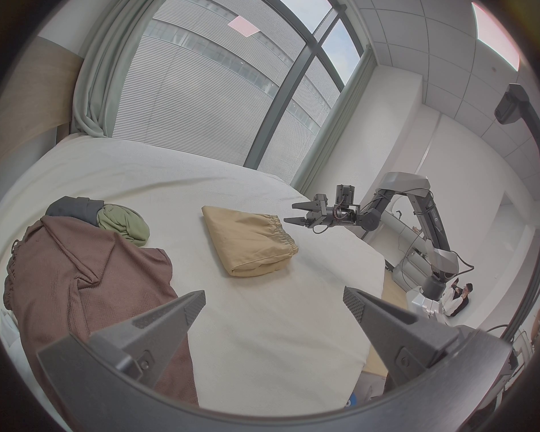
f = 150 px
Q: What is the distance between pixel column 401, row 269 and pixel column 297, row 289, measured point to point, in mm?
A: I get 2428mm.
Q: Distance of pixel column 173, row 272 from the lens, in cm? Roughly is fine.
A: It's about 25cm away.
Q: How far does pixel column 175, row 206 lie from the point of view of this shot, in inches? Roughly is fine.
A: 16in from the camera.
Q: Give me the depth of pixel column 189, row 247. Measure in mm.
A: 320mm from the camera.
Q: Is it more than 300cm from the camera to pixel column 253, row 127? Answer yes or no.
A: no
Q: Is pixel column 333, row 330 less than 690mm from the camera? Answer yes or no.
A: yes
